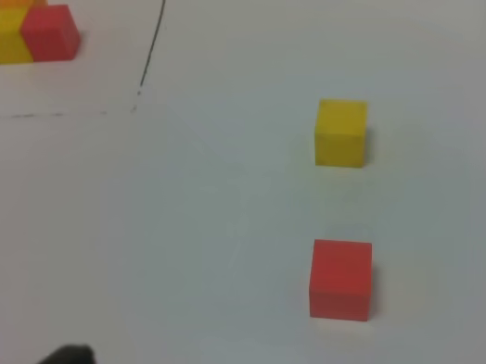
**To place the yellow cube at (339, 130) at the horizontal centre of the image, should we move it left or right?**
left

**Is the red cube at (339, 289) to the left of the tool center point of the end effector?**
no

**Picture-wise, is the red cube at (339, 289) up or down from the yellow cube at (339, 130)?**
down

